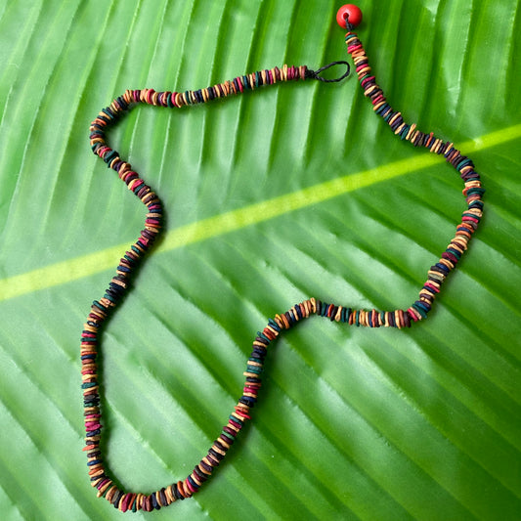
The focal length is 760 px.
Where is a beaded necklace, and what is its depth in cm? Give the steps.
Location: (281, 321)
Endpoints: (89, 473), (382, 94)
Span in the image = sqrt((382 - 89)^2 + (473 - 94)^2) = 479 px
Real span: about 15.5 cm
Distance = focal length * real span / span in the image = 760 * 15.5 / 479 = 24.6 cm
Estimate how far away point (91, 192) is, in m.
0.259
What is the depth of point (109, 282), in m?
0.252
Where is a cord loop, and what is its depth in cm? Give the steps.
Location: (325, 67)
Endpoints: (306, 75), (350, 68)
Span in the image = sqrt((350 - 306)^2 + (75 - 68)^2) = 45 px
Real span: about 1.5 cm
Distance = focal length * real span / span in the image = 760 * 1.5 / 45 = 25.3 cm
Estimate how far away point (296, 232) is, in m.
0.250
